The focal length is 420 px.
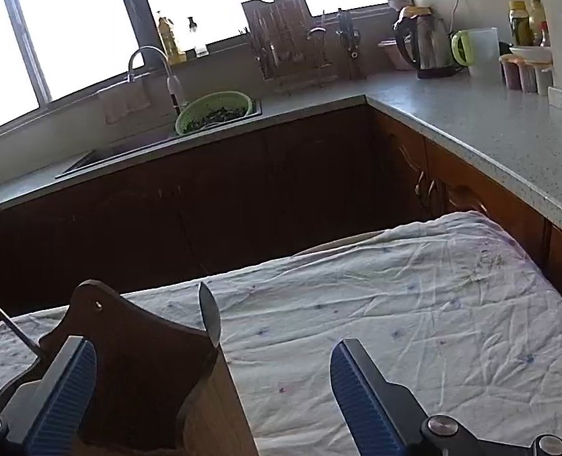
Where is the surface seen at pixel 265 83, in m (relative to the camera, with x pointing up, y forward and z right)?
(0.628, 1.737, -0.054)

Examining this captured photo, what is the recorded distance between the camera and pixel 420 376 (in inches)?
13.13

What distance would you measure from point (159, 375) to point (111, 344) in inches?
1.45

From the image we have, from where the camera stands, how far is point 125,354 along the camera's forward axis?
0.787ft

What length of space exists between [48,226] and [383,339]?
141.1 cm

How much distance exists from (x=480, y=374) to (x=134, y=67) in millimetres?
1935

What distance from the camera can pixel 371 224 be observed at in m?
1.450

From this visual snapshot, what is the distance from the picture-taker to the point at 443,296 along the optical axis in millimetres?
420

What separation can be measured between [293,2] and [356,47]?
1.083 feet

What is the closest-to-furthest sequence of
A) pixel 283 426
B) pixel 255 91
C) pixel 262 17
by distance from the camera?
pixel 283 426 < pixel 262 17 < pixel 255 91

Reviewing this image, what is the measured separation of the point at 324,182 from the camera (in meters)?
1.385

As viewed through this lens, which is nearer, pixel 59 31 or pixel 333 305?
pixel 333 305

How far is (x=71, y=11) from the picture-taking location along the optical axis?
172.9 cm

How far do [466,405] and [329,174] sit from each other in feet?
3.702

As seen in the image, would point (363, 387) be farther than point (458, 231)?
No

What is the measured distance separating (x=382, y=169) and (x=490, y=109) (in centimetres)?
53.2

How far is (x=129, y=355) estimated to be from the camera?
0.240 metres

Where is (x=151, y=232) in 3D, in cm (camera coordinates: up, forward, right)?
(-1.5, 143.7, -46.1)

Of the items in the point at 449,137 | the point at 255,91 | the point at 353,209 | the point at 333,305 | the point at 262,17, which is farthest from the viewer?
the point at 255,91

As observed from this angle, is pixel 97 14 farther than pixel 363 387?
Yes

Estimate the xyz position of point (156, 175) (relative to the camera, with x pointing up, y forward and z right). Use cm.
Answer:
(18.0, 134.9, -41.7)

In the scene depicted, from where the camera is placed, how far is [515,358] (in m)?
0.315

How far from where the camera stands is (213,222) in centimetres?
143.2
